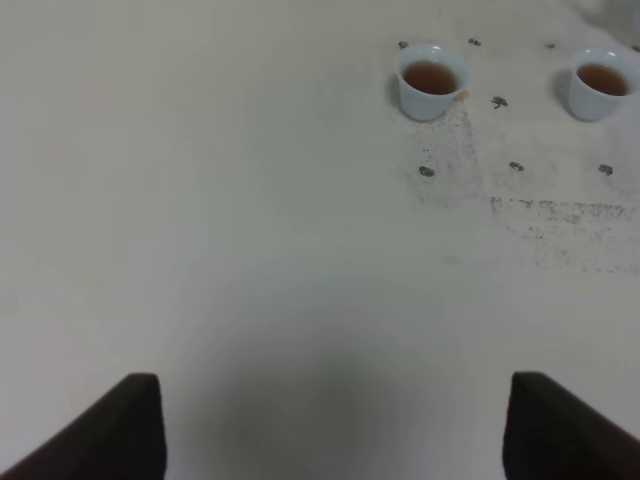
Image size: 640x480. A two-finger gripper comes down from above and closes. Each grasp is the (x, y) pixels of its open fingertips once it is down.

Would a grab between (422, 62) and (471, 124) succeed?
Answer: Yes

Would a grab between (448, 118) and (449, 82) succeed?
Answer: No

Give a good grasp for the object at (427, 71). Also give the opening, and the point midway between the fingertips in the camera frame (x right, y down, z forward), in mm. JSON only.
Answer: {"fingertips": [[377, 84], [474, 108]], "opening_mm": 78, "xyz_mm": [79, -117, 483]}

